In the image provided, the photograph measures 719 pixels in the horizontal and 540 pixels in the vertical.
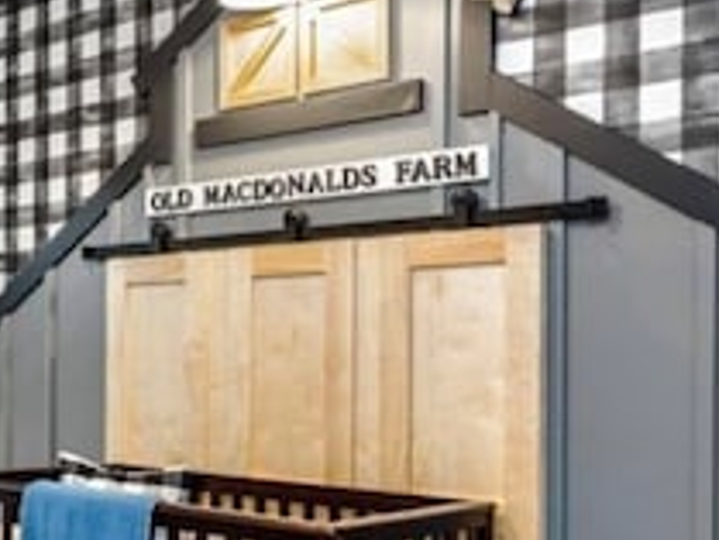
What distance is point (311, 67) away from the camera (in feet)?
10.4

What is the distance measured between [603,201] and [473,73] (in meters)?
0.48

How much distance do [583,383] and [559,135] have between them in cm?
58

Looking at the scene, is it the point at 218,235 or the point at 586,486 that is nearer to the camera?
the point at 586,486

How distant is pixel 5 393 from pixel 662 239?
2.33 m

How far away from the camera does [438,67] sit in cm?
298

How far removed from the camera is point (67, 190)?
3.75m

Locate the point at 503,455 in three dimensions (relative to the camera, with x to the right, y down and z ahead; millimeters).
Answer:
(333, 453, 2753)

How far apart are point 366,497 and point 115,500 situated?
67cm

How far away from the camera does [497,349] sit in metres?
2.79

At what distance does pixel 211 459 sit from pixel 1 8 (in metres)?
1.97

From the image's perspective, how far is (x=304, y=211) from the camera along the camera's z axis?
3.15m

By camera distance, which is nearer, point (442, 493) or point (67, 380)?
point (442, 493)

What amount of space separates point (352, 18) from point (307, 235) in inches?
23.1

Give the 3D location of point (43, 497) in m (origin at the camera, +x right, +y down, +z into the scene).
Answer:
(-0.78, 0.56, 2.58)

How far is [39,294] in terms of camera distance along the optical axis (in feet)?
12.3

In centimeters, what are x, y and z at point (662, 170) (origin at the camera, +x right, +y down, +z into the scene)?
(63, -21, 265)

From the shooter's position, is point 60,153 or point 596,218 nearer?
point 596,218

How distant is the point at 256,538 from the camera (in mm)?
2283

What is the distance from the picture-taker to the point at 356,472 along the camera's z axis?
2961 millimetres

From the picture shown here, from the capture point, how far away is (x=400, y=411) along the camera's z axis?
2893 millimetres
